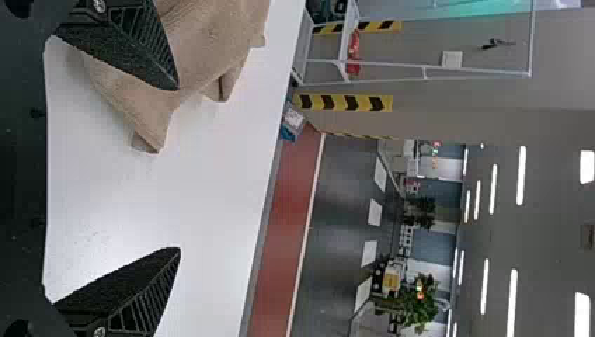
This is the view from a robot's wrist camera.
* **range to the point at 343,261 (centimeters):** 492
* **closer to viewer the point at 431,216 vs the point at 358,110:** point at 358,110
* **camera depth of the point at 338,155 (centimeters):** 397
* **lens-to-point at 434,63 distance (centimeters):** 216
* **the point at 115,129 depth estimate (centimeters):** 32
